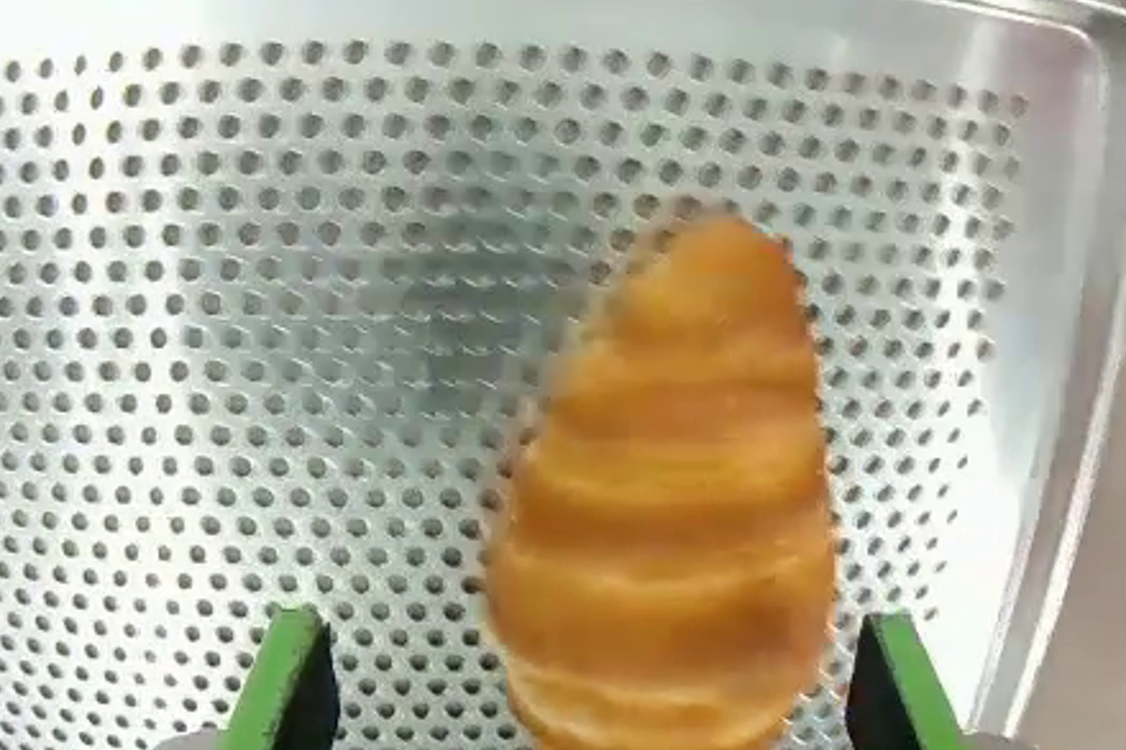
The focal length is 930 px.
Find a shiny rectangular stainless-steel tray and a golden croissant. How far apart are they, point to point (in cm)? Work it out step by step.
Shiny rectangular stainless-steel tray: pixel (193, 234), depth ≈ 16.9 cm
Golden croissant: pixel (658, 561), depth ≈ 15.5 cm
Offset across the image ≈ 10.7 cm
Depth offset = 16.9 − 15.5 = 1.4 cm
Distance = √(offset across the image² + depth offset²) = √(10.7² + 1.4²) = 10.8 cm
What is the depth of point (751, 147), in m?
0.178
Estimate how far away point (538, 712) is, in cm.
17.2
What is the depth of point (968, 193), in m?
0.187
